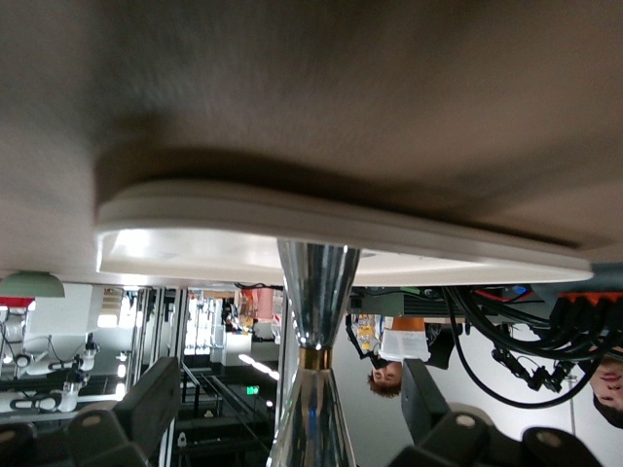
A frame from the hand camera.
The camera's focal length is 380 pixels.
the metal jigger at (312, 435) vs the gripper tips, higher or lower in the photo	lower
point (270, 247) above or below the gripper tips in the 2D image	above
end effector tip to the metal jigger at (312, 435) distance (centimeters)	2.5
